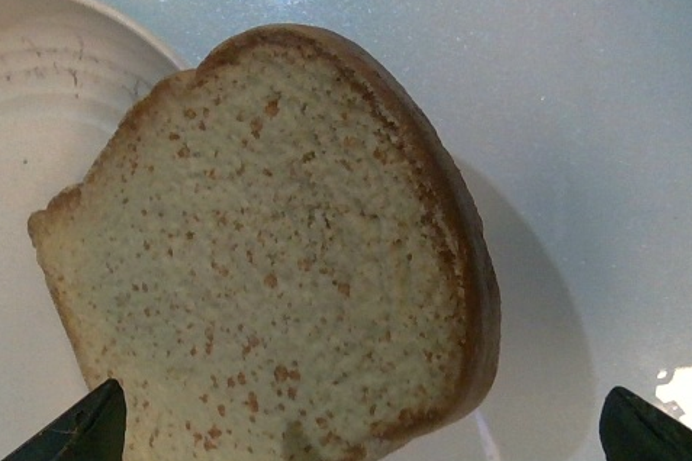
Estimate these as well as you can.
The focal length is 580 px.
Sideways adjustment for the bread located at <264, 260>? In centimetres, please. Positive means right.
-2.0
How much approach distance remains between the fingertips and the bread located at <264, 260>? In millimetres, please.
44
